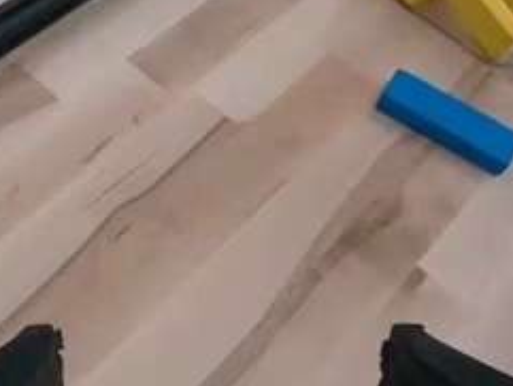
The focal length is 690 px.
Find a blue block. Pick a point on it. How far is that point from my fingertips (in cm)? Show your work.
Where the fingertips would meet: pixel (225, 353), depth ≈ 11.0 cm
Blue block: pixel (418, 105), depth ≈ 43.9 cm
Ahead = object depth - fingertip depth = 43.9 - 11.0 = 32.9 cm
Right of the fingertips ≈ 15.4 cm
Down from the fingertips ≈ -10.0 cm
Total distance = sqrt(ahead^2 + right^2 + down^2) = sqrt(32.9^2 + 15.4^2 + (-10.0)^2) = 37.7 cm
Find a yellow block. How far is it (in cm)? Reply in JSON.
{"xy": [484, 13], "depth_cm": 47.3}
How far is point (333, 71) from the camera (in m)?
0.464
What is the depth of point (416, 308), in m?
0.388
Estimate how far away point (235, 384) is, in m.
0.355
